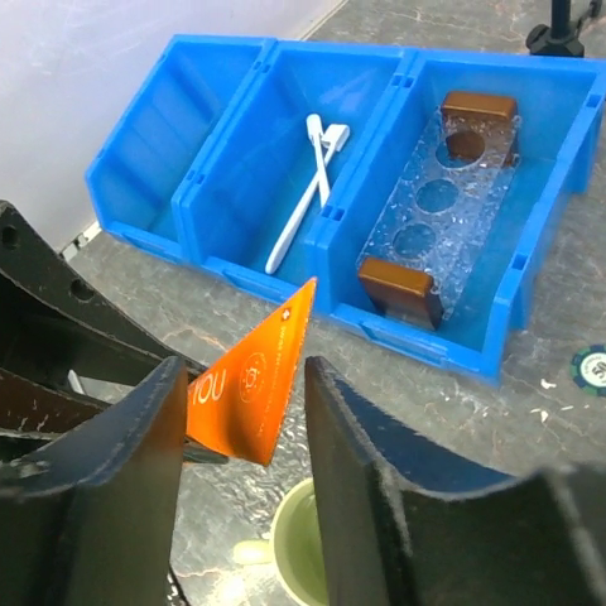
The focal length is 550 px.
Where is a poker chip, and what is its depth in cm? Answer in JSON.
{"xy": [601, 366], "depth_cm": 41.1}
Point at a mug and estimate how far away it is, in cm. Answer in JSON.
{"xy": [288, 549], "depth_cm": 38.2}
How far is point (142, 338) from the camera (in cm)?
20.4
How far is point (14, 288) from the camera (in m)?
0.18
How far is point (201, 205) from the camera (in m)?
0.52
